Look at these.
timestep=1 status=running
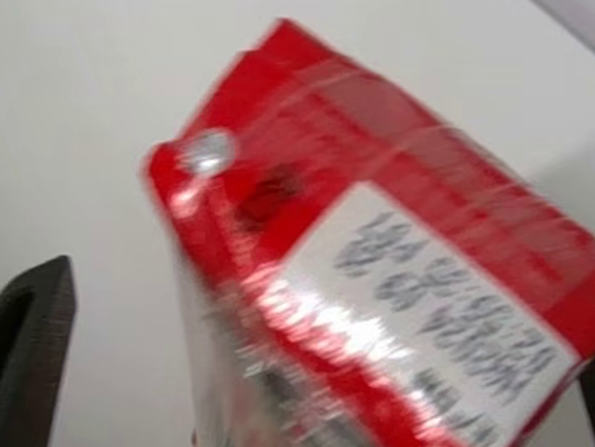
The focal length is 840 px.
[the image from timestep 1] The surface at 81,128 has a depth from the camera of 21.3 centimeters.
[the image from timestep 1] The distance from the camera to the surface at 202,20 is 23.7 centimeters.
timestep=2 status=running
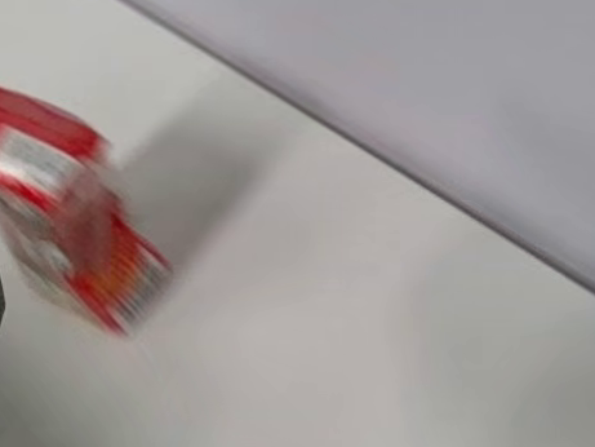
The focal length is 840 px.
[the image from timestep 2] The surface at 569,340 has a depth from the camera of 28.7 centimeters.
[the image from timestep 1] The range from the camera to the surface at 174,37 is 23.2 centimeters.
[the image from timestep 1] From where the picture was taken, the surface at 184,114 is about 21.5 centimeters away.
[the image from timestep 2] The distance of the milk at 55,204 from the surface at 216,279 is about 9.1 centimeters.
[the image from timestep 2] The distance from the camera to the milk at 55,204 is 23.8 centimeters.
